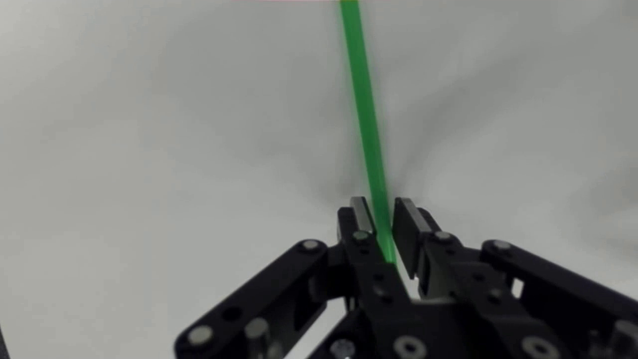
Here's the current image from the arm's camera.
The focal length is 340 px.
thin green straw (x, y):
column 367, row 109
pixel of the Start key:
no Start key in view
